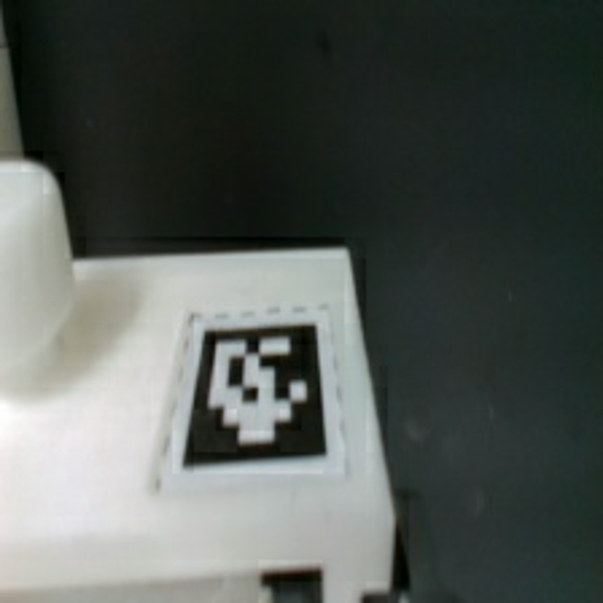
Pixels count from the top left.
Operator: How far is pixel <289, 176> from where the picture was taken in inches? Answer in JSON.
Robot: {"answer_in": 5.6}
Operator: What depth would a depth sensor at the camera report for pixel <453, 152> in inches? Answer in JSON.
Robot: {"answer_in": 5.4}
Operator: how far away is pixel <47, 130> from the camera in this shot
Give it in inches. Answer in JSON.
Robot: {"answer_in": 5.6}
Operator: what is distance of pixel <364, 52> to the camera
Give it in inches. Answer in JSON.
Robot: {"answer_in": 5.2}
